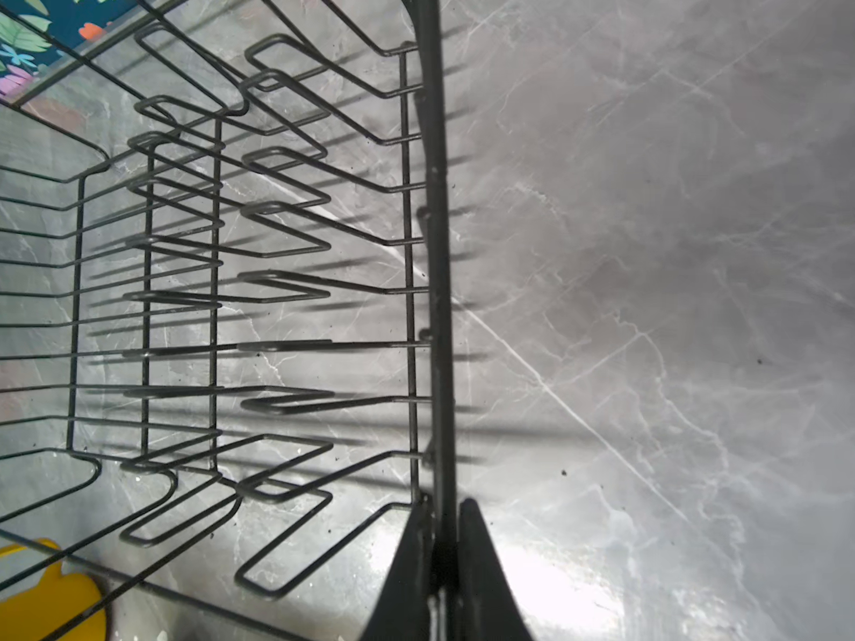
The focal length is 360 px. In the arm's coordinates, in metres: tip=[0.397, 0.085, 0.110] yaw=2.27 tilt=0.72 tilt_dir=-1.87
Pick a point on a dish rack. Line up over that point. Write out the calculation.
Dish rack: at (446, 598)
Spot straight below the gripper: (520, 440)
Offset right in the image ≈ 0.010 m (as if seen from straight overhead; perspective puts the point's pixel left of the landing spot)
Offset up in the image ≈ -0.007 m
Image right, in the arm's axes = (cos(yaw), sin(yaw)) = (cos(2.27), sin(2.27)) = (-0.644, 0.765)
Image up, in the arm's axes = (-sin(yaw), cos(yaw)) = (-0.765, -0.644)
Move = offset right × image right + offset up × image up = 0.010 × (-0.644, 0.765) + (-0.007) × (-0.765, -0.644) = (-0.001, 0.012) m
Target = tip + move = (0.397, 0.085) + (-0.001, 0.012) = (0.396, 0.097) m
Length of the move = √((-0.001)² + 0.012²) = 0.012 m
Lined up to begin with (within 0.02 m)? 0.012 < 0.02, so yes
